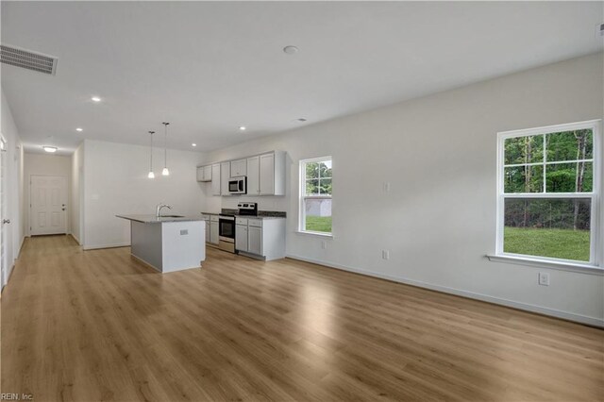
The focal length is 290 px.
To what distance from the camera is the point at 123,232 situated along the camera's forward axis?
7.47 m

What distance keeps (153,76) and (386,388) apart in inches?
151

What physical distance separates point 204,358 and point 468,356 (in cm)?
211

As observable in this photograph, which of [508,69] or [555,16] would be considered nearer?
[555,16]

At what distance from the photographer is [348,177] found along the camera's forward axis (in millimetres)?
5000

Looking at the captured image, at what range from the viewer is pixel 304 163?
5941 millimetres

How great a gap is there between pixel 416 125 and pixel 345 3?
2456mm

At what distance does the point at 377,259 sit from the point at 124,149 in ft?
22.5

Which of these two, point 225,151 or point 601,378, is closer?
point 601,378

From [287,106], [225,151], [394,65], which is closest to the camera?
[394,65]

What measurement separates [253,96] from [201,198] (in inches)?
225

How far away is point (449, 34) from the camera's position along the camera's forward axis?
2.52 metres

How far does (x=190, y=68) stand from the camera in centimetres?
318

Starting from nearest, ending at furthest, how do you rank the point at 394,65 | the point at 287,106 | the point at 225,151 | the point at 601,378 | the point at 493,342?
the point at 601,378 < the point at 493,342 < the point at 394,65 < the point at 287,106 < the point at 225,151

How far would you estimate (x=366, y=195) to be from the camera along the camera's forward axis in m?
4.72

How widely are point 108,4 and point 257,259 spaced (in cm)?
479

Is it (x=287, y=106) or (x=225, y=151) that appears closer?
(x=287, y=106)

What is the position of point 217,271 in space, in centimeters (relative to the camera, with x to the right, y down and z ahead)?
(-146, 122, 502)

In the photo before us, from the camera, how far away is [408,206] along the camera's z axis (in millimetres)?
4223

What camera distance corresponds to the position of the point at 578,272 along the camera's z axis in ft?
9.64

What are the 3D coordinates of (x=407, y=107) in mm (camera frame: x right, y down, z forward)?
(1541, -1375, 4254)

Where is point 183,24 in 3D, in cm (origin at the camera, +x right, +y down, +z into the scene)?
(-97, -144, 237)

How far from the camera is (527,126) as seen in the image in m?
3.24
